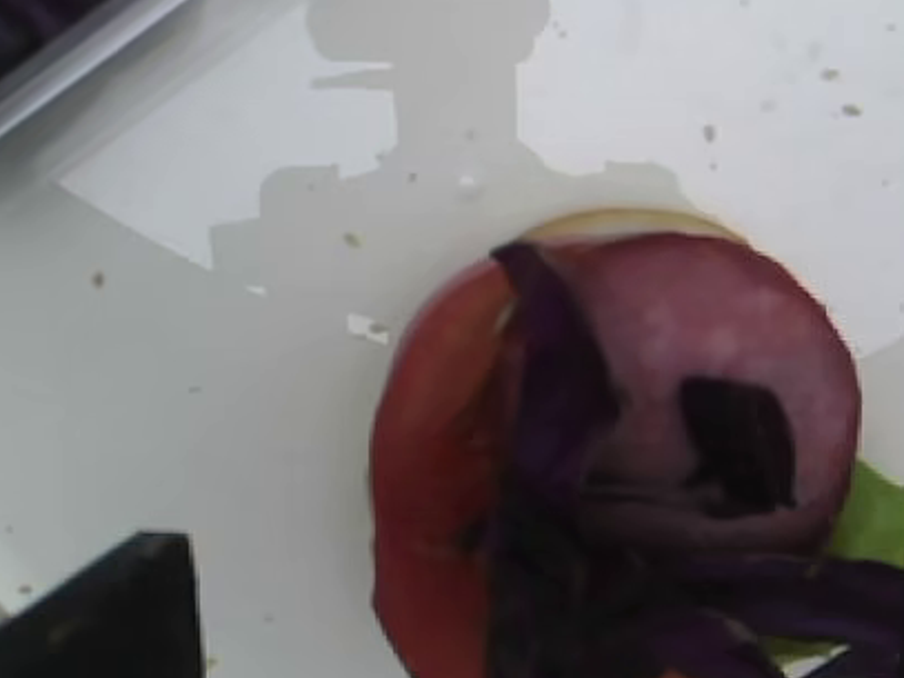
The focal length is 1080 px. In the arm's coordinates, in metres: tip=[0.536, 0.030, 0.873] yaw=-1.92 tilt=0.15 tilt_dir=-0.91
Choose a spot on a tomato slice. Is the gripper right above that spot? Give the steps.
Tomato slice: at (427, 539)
Going straight down, the gripper lands at: (534, 499)
Offset right in the image: about -0.015 m
Offset up in the image: about -0.016 m
Image right, in the arm's axes = (cos(yaw), sin(yaw)) = (cos(-1.92), sin(-1.92)) = (-0.342, -0.940)
Image up, in the arm's axes = (-sin(yaw), cos(yaw)) = (0.940, -0.342)
Move = offset right * image right + offset up * image up = -0.015 * (-0.342, -0.940) + (-0.016) * (0.940, -0.342) = (-0.010, 0.020) m
Target = tip + move = (0.536, 0.030) + (-0.010, 0.020) = (0.526, 0.050) m
Length of the move = sqrt((-0.010)^2 + 0.020^2) = 0.022 m
Lined up (within 0.02 m)? 0.022 >= 0.02, so no
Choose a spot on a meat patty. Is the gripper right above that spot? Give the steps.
Meat patty: at (722, 352)
Going straight down, the gripper lands at: (534, 499)
Offset right in the image: about 0.030 m
Offset up in the image: about 0.017 m
Image right, in the arm's axes = (cos(yaw), sin(yaw)) = (cos(-1.92), sin(-1.92)) = (-0.342, -0.940)
Image up, in the arm's axes = (-sin(yaw), cos(yaw)) = (0.940, -0.342)
Move = offset right * image right + offset up * image up = 0.030 * (-0.342, -0.940) + 0.017 * (0.940, -0.342) = (0.006, -0.034) m
Target = tip + move = (0.536, 0.030) + (0.006, -0.034) = (0.542, -0.004) m
Length of the move = sqrt(0.006^2 + (-0.034)^2) = 0.035 m
Lined up (within 0.02 m)? 0.035 >= 0.02, so no
